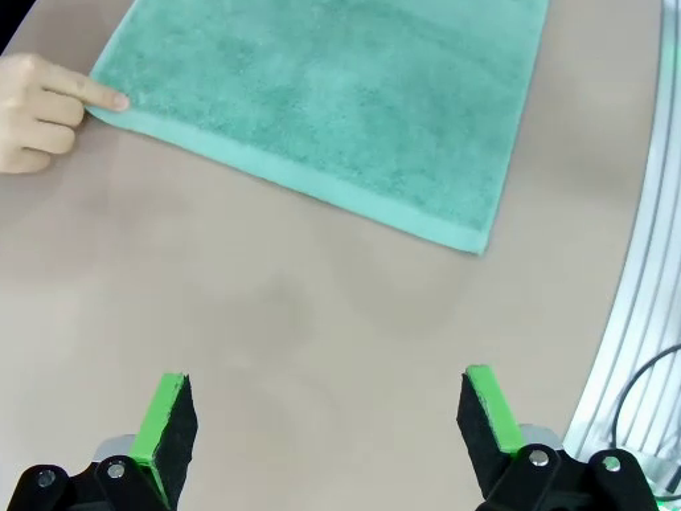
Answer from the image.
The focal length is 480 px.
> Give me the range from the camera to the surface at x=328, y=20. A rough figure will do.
Looking through the camera, the surface at x=328, y=20 is about 36cm away.
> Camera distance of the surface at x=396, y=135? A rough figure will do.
The picture puts the surface at x=396, y=135 at a depth of 35cm.
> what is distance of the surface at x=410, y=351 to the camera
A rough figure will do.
The surface at x=410, y=351 lies at roughly 33cm from the camera.
